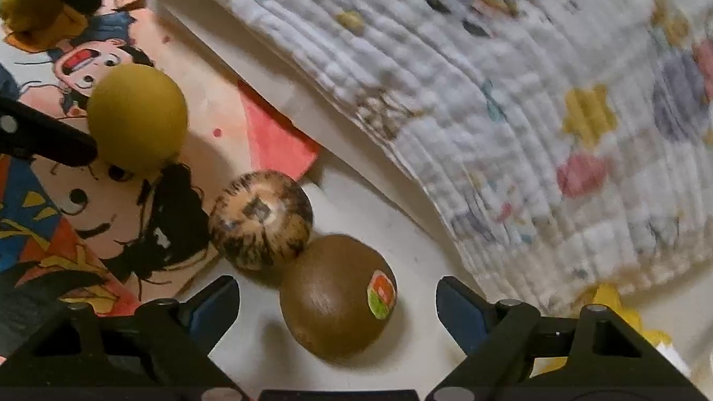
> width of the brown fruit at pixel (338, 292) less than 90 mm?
yes
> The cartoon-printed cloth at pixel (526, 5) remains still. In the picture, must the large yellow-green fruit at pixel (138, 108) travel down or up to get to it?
up
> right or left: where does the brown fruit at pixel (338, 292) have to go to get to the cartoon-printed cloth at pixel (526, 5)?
right
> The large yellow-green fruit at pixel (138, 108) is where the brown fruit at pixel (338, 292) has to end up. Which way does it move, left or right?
left
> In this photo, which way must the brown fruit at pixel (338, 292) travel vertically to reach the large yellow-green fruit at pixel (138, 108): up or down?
up
